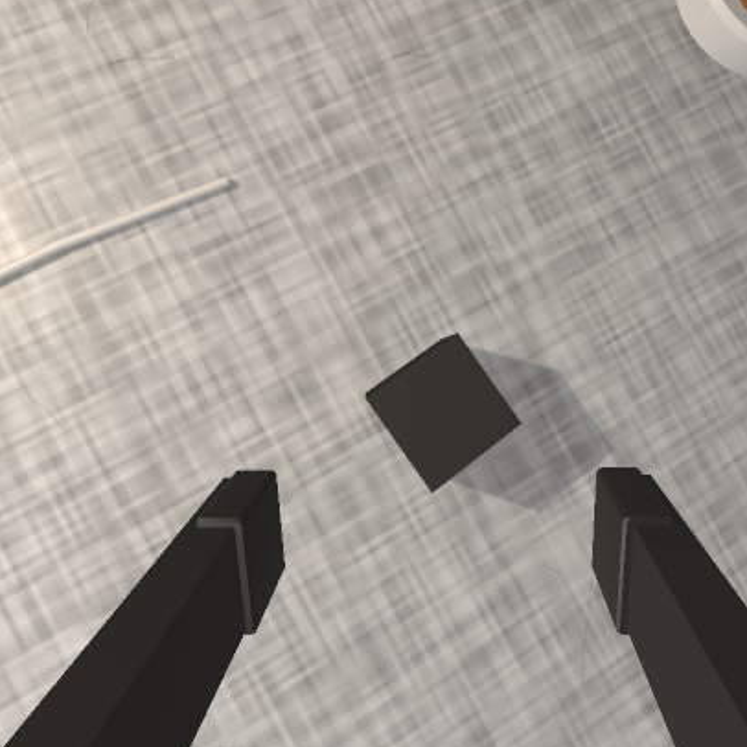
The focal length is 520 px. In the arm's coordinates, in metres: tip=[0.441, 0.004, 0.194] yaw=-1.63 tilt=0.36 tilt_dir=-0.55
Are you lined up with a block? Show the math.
Block: at (442, 411)
Spot straight below the gripper: (401, 448)
Error right in the picture ≈ 0.011 m
Error up in the picture ≈ 0.018 m
Picture right, in the arm's axes = (cos(yaw), sin(yaw)) = (cos(-1.63), sin(-1.63)) = (-0.059, -0.998)
Picture up, in the arm's axes = (-sin(yaw), cos(yaw)) = (0.998, -0.059)
Move = error right × picture right + error up × picture up = 0.011 × (-0.059, -0.998) + 0.018 × (0.998, -0.059) = (0.017, -0.012) m
New position = tip + move = (0.441, 0.004) + (0.017, -0.012) = (0.458, -0.008) m
Distance to move = √(0.017² + (-0.012)²) = 0.021 m
Lined up (within 0.02 m)? 0.021 ≥ 0.02, so no
